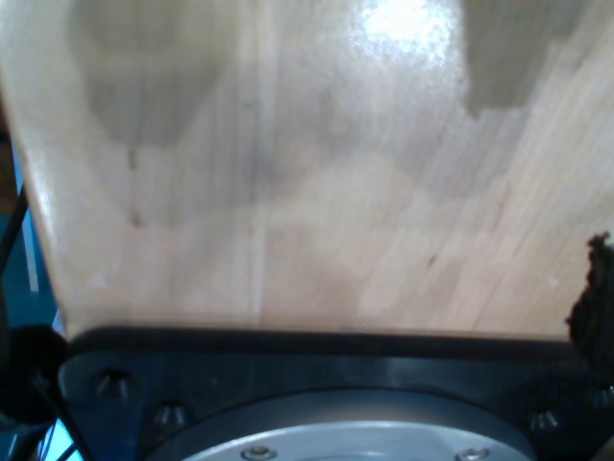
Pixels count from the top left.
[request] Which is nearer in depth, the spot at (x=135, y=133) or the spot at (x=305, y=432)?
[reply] The spot at (x=135, y=133).
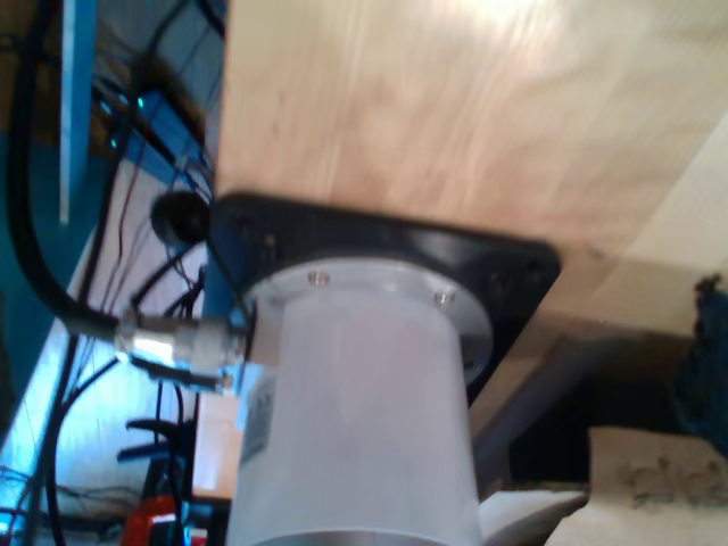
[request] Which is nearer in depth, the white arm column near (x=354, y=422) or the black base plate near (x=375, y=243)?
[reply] The white arm column.
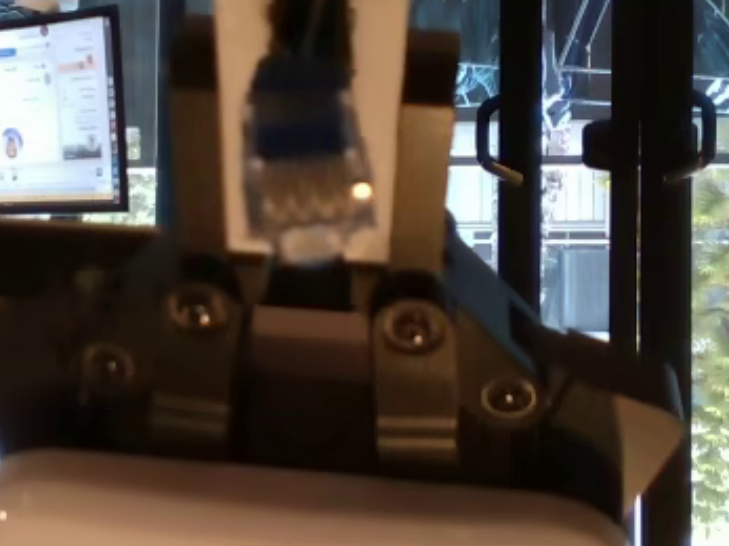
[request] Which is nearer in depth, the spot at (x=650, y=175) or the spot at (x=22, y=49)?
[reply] The spot at (x=22, y=49).
